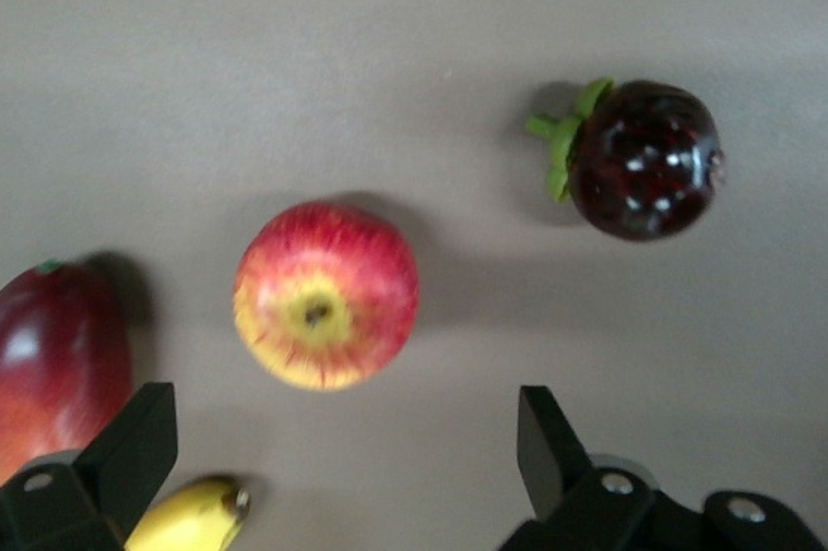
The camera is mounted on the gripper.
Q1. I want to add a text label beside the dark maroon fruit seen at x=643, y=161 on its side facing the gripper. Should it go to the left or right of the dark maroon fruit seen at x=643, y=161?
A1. Left.

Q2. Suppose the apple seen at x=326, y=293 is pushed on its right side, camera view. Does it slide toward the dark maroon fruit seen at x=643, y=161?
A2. No.

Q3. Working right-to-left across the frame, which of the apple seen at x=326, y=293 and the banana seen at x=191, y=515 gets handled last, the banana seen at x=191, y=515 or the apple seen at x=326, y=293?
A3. The banana.

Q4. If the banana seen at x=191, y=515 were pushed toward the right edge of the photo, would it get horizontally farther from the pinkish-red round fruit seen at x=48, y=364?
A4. Yes.

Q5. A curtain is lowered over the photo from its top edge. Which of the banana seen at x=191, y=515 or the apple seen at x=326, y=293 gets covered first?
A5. The apple.

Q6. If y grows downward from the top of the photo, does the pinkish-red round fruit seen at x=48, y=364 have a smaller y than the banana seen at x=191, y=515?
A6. Yes.

